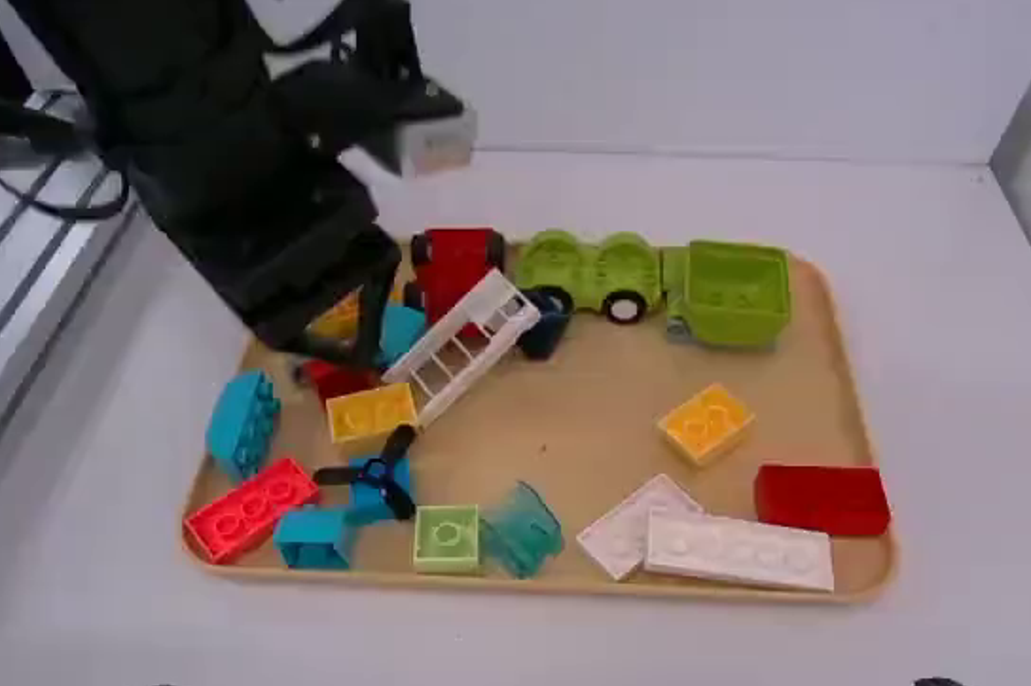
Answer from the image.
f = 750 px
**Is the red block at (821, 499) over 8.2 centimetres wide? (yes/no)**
no

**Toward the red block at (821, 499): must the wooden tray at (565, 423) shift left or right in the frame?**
right

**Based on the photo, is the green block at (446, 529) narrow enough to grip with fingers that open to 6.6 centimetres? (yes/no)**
yes

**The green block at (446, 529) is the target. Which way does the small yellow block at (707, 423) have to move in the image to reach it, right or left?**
left

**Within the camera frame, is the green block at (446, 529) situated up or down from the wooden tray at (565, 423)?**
down

